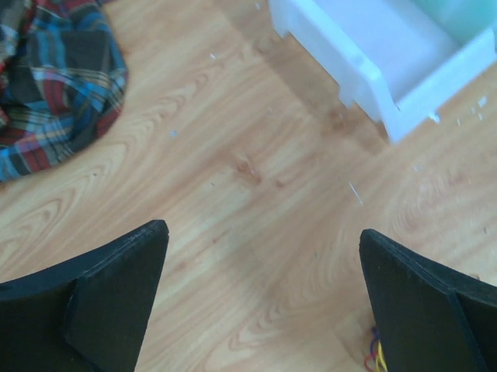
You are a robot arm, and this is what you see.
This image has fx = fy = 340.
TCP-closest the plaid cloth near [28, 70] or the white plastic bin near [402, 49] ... white plastic bin
